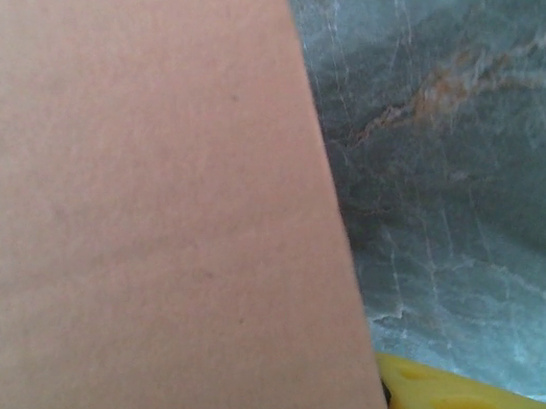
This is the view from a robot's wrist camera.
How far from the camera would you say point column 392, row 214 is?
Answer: 0.130 meters or so.
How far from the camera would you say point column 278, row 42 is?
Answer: 0.053 meters or so.
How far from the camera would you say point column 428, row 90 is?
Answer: 0.106 meters or so.
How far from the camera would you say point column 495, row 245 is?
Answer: 0.106 meters or so.
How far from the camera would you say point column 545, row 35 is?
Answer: 0.083 meters or so.
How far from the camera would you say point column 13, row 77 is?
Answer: 0.047 meters or so.
